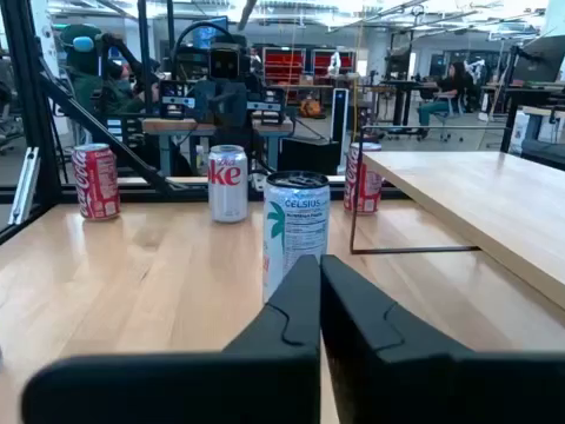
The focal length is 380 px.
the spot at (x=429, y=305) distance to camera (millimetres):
430
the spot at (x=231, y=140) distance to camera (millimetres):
710
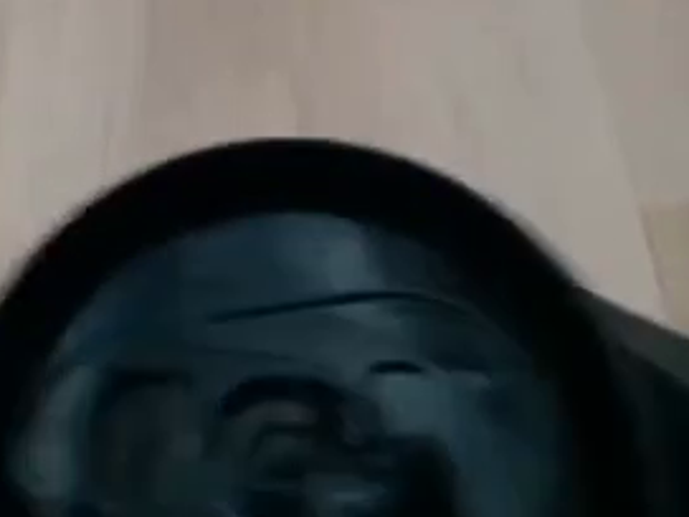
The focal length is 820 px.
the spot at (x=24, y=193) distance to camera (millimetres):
239
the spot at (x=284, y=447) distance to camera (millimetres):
86
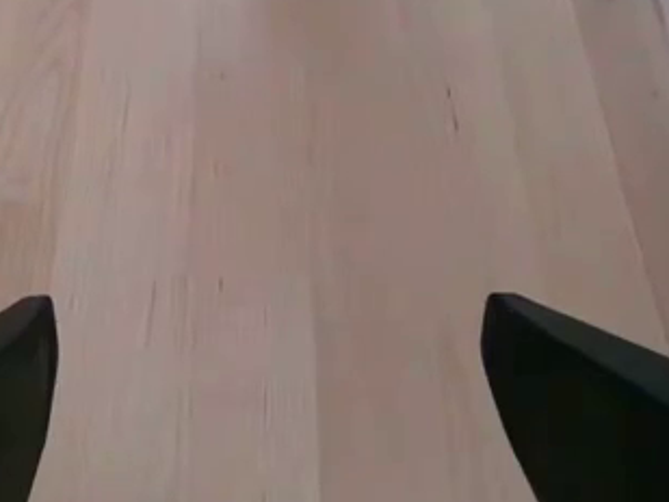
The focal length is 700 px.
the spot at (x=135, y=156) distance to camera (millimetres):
263
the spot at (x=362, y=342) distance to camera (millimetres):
260
